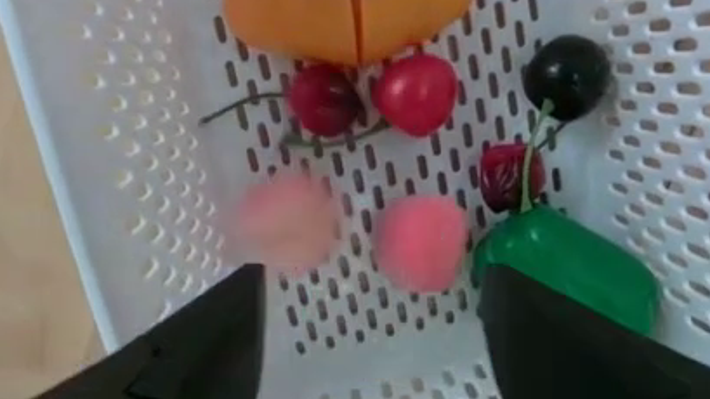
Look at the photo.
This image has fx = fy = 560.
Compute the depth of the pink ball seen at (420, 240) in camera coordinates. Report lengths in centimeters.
17.1 cm.
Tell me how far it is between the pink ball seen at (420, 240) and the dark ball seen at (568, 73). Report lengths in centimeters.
6.6 cm.
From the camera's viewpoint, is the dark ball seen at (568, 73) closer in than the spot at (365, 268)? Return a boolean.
True
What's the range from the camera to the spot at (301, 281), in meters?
0.196 m.
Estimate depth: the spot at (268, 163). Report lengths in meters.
0.186 m.
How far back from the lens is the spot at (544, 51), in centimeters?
17.2 cm.
